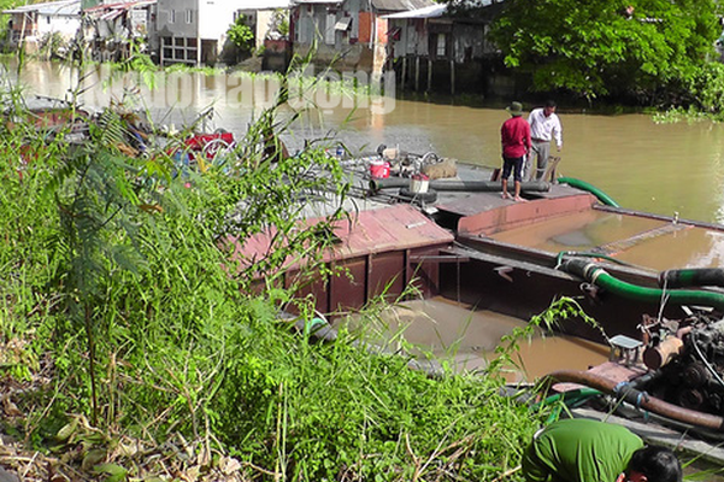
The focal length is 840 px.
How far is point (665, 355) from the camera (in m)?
6.289
